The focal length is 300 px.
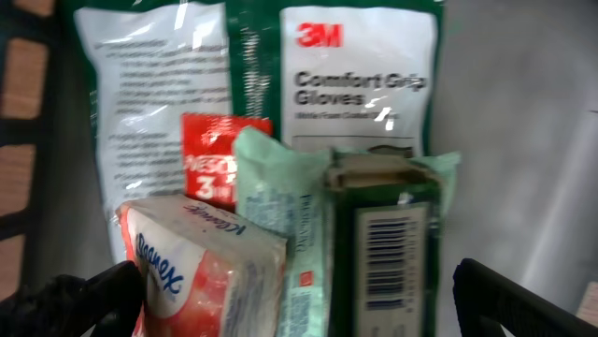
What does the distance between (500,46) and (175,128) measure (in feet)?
0.445

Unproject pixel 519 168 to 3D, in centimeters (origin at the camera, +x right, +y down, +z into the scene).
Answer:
(9.7, 0.0, 13.3)

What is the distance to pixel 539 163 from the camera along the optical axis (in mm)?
131

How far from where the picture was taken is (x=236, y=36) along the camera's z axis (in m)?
0.109

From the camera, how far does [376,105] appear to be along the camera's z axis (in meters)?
0.117

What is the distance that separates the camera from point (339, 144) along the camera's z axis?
0.393 feet

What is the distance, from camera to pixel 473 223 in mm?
138

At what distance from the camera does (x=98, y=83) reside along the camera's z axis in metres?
0.114

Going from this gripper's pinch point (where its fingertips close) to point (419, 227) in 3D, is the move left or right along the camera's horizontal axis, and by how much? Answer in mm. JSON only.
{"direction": "right", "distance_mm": 30}

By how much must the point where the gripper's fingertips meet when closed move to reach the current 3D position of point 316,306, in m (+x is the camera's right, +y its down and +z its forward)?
(0.007, 0.015, 0.013)

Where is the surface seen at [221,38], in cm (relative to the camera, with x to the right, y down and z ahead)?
(-2.8, -4.7, 10.9)

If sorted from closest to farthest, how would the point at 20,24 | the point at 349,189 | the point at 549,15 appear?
the point at 349,189
the point at 20,24
the point at 549,15

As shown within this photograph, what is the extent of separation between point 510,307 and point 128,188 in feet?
0.432

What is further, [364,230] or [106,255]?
[106,255]

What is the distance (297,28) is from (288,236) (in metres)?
0.074

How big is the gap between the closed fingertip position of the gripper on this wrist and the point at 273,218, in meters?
0.021

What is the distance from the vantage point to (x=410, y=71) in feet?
0.383

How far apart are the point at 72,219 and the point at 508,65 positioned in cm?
19.8

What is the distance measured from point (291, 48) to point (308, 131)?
3.1 centimetres

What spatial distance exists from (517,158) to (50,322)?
167 mm

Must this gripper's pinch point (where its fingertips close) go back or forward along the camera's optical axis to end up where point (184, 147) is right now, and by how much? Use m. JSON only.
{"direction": "forward", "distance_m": 0.021}

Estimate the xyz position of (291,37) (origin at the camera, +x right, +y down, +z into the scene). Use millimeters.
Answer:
(-3, -48, 110)

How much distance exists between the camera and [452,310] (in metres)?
0.145

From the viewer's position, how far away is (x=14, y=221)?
0.116 meters

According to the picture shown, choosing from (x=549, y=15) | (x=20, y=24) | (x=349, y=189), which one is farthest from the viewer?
(x=549, y=15)

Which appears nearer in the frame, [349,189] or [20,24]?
[349,189]

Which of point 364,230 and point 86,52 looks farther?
point 86,52
